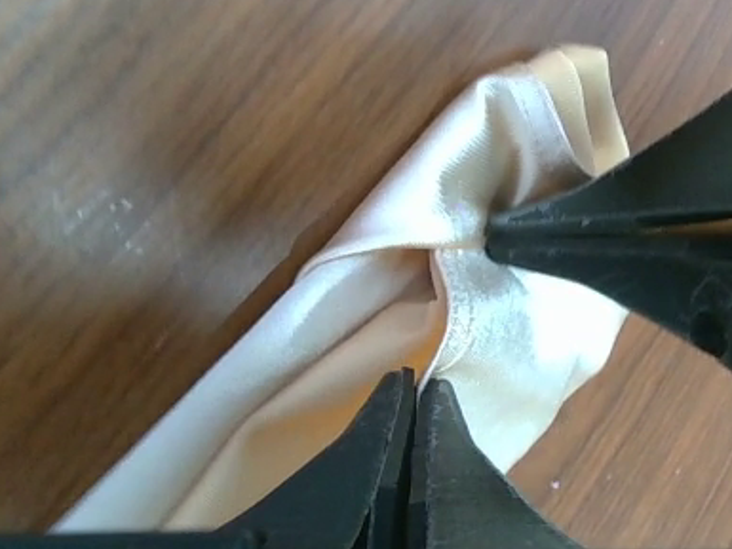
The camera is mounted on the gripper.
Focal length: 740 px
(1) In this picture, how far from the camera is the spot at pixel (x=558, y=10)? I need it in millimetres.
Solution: 194 millimetres or so.
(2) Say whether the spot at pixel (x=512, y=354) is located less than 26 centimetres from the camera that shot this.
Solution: yes
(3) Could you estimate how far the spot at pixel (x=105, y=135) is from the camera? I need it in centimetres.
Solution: I'd say 13.6 centimetres.
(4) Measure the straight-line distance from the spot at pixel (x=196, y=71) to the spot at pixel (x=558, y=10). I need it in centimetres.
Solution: I'd say 10.3 centimetres.
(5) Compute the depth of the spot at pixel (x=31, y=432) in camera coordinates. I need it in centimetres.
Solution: It's 13.9 centimetres away.
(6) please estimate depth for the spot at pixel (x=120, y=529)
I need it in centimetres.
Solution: Around 15.6 centimetres.
